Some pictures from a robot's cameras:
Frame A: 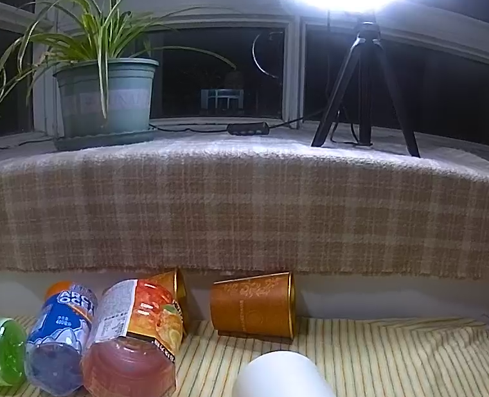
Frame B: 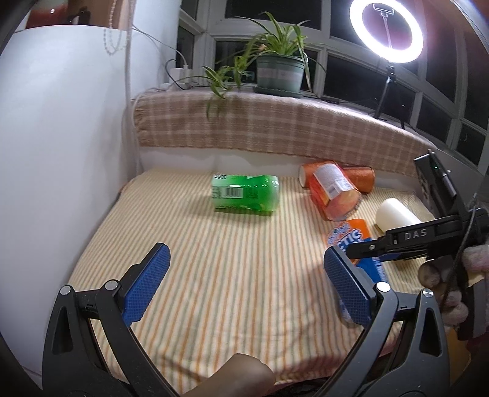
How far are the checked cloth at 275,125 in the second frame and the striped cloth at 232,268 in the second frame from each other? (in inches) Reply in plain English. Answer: The straight-line distance between the checked cloth at 275,125 in the second frame and the striped cloth at 232,268 in the second frame is 12.3 inches.
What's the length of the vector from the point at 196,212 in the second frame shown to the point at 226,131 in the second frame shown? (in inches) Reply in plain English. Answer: The estimated distance from the point at 226,131 in the second frame shown to the point at 196,212 in the second frame shown is 7.9 inches.
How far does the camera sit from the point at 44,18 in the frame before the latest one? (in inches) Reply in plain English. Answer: The range from the camera to the point at 44,18 in the frame before the latest one is 38.2 inches.
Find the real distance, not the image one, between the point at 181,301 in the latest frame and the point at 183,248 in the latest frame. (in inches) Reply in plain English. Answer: The vector from the point at 181,301 in the latest frame to the point at 183,248 in the latest frame has a length of 3.5 inches.
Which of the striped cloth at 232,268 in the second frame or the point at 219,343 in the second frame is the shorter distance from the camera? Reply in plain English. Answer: From the camera's viewpoint, the closer of the striped cloth at 232,268 in the second frame and the point at 219,343 in the second frame is the point at 219,343 in the second frame.
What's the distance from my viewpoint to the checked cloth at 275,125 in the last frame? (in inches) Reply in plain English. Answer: The camera sees the checked cloth at 275,125 in the last frame at a depth of 15.7 inches.
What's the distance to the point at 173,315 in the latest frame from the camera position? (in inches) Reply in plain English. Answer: Measured from the camera, the point at 173,315 in the latest frame is 6.9 inches away.
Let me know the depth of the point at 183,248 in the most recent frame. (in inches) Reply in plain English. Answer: The z-distance from the camera to the point at 183,248 in the most recent frame is 10.4 inches.
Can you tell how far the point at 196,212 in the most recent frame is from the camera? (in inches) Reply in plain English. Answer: The camera sees the point at 196,212 in the most recent frame at a depth of 13.1 inches.
